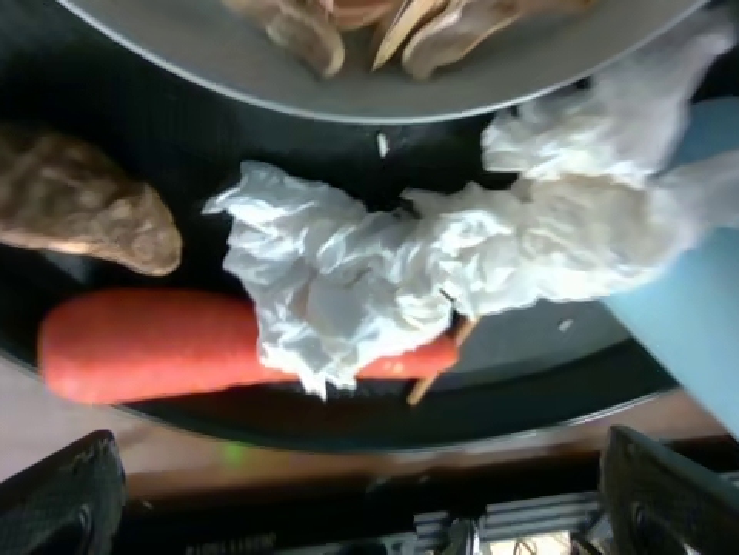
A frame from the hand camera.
<question>Find the distance between the napkin at pixel x=379, y=269 and the camera.</question>
<answer>Around 14.6cm</answer>
<question>The brown food scrap at pixel x=42, y=190 — depth?</question>
<answer>Around 11.1cm</answer>
<question>Depth estimate for the point at x=137, y=395, please.</question>
<answer>Around 14.1cm</answer>
<question>Relative to the camera, is the point at x=250, y=429 farther off than the point at x=511, y=67? (yes/no)</question>
<answer>Yes</answer>
<question>Can you measure the point at x=250, y=429 to the brown food scrap at pixel x=42, y=190?</question>
<answer>Around 11.2cm</answer>
<question>Which one is less deep in the scene, the point at x=79, y=171 or the point at x=421, y=253?</question>
<answer>The point at x=79, y=171</answer>
